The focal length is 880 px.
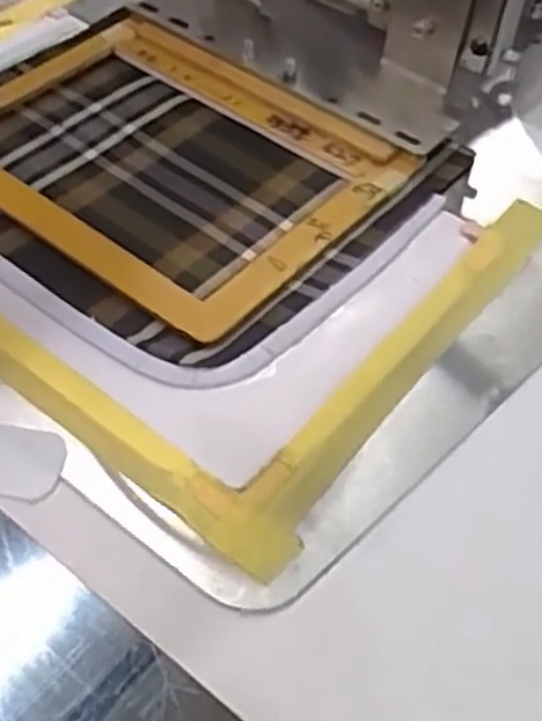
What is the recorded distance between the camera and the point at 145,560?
322 millimetres

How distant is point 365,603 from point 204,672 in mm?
63

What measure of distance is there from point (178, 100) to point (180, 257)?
132mm

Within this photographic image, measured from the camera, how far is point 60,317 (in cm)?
39.1

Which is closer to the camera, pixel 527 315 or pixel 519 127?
pixel 527 315

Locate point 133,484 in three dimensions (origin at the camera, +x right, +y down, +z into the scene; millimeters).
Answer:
(-54, 48, 340)

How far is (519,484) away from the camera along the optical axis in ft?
1.172

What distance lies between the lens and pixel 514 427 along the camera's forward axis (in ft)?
1.220

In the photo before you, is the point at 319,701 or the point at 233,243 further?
the point at 233,243

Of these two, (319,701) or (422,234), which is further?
(422,234)

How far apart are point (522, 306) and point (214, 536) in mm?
188

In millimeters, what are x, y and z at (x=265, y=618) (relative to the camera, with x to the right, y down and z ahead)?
(-2, 91, 309)

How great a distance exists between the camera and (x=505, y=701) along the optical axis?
0.304m

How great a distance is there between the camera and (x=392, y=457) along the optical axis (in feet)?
1.170

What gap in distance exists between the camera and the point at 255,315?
397 mm

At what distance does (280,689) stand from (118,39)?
1.300ft

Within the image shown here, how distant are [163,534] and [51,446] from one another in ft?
0.198

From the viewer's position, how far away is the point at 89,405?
36.4 centimetres

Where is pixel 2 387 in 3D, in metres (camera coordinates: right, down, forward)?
(-0.113, 0.011, 0.365)

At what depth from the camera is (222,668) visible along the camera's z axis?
0.297 metres

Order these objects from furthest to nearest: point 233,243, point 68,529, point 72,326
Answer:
1. point 233,243
2. point 72,326
3. point 68,529

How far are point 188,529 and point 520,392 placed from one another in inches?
6.15

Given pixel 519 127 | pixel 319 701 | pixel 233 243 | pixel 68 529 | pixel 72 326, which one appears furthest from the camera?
pixel 519 127
